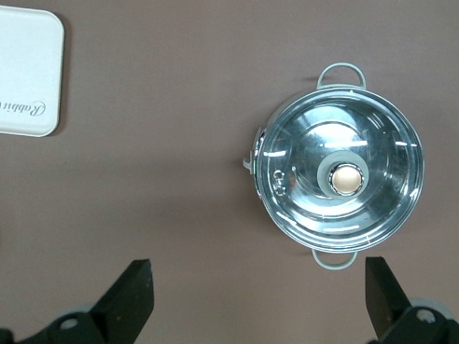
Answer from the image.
With the gripper as reference, the pot at [342, 174] sits to the right.
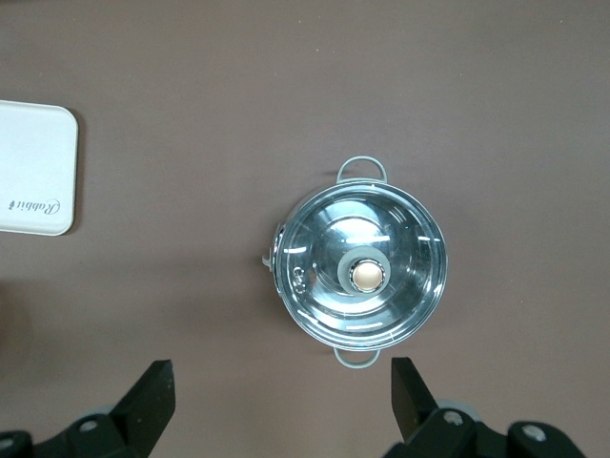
With the gripper as reference, the pot at [361, 270] sits to the right.
